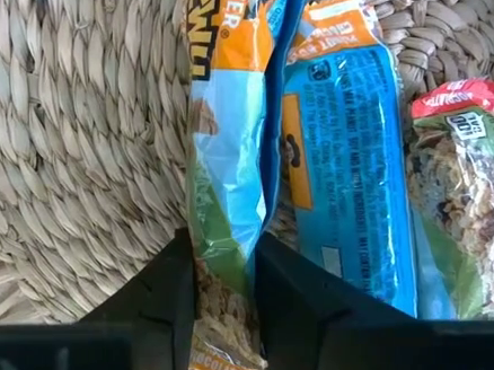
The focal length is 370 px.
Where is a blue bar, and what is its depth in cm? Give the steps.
Pixel: (343, 155)
Edge pixels: (290, 161), (403, 152)
Apparent span = sqrt((403 - 290)^2 + (161 - 152)^2) = 113 px
Physical span ≈ 2.7 cm
Depth = focal length * physical span / apparent span = 370 * 2.7 / 113 = 8.8 cm
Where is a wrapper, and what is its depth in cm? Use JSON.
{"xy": [225, 239], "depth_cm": 8.3}
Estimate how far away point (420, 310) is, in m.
0.096
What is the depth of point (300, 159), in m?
0.091
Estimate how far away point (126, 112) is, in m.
0.102
